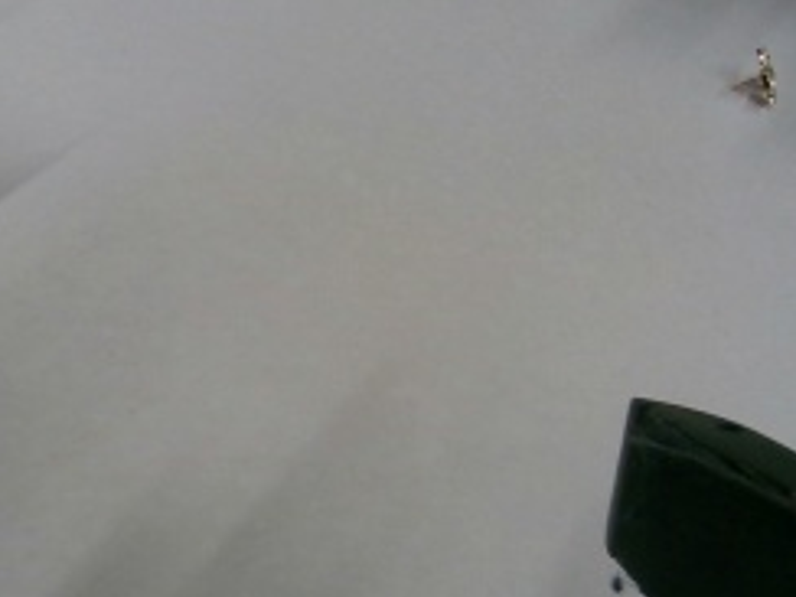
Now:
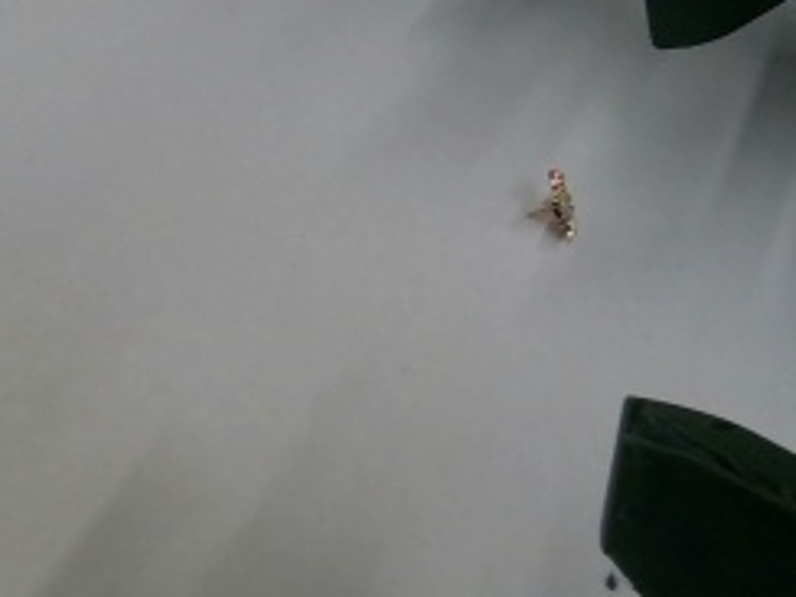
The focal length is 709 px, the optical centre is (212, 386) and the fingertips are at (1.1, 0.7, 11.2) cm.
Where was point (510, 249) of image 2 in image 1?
[712, 119]
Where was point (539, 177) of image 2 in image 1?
[746, 56]
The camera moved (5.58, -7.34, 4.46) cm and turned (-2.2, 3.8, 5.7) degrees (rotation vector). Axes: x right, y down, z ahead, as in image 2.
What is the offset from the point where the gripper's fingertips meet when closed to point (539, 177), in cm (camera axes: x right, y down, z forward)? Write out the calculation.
Match in image 1: (746, 56)
Lens distortion: small
Corrected for the turn = (746, 56) rotated by (2.2, -3.8, -5.7) degrees = (650, -10)
Shift in y = -10 - 177 = -187 px
Pixels from centre = -10 - 386 = -396 px
Depth = (focal length · move down - pixels from centre · move ahead) / shift = (709 · (-7.34) - (-396) · 4.46) / (-187) = (-5204.06 - (-1766.16)) / (-187) = -3437.9 / (-187) = 18.4 cm
Right of the camera = (x - centre x) · depth / focal length = (539 - 212) · 18.4 / 709 = 8.5 cm
Down from the camera = (y - centre y) · depth / focal length = (177 - 386) · 18.4 / 709 = -5.4 cm
Offset = (right, down, depth) - fingertips = (8.5, -5.4, 18.4) - (1.1, 0.7, 11.2) = (7.4, -6.1, 7.2) cm
Between the fingers? no
